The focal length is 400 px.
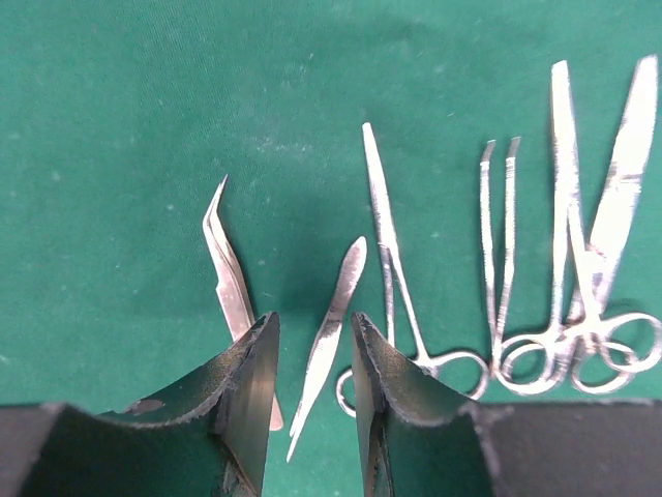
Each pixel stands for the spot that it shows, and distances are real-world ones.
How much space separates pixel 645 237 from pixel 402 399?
13.1 cm

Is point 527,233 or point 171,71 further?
point 527,233

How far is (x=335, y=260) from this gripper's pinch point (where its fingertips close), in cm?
2.3

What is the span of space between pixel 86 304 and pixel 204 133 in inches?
3.35

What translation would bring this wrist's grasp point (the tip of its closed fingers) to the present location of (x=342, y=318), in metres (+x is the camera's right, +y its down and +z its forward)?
(0.010, 0.002, 0.013)

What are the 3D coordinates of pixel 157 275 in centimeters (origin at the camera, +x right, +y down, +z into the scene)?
(-6.8, 0.9, 15.2)

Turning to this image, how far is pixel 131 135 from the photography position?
0.132m

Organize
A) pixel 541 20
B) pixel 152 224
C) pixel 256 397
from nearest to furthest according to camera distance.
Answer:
pixel 256 397, pixel 541 20, pixel 152 224

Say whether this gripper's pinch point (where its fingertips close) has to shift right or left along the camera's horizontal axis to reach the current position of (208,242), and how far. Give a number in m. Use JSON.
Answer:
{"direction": "left", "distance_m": 0.039}

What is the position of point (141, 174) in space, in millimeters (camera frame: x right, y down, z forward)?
(-67, -26, 137)

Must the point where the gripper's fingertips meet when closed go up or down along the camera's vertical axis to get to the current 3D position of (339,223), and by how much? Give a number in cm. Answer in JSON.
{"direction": "up", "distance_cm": 3.5}

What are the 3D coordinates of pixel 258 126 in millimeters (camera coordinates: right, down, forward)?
(-26, -41, 131)

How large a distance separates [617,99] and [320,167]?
0.325 ft

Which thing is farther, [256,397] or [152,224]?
[152,224]

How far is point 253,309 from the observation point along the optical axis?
15.9 centimetres

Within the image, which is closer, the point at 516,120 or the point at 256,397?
the point at 256,397

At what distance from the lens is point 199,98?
5.03 inches

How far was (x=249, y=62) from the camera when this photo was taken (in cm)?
12.4

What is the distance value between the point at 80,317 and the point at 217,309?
0.056 m

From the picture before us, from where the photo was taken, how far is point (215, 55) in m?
0.123

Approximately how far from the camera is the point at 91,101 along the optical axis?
5.03 inches

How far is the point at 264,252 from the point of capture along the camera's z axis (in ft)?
0.489

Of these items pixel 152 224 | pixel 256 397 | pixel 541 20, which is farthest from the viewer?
pixel 152 224

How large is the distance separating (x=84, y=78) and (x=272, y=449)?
0.169 meters

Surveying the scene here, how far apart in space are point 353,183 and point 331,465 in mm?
139

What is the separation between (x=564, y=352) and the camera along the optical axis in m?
0.168

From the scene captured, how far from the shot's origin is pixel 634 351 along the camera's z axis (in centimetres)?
16.9
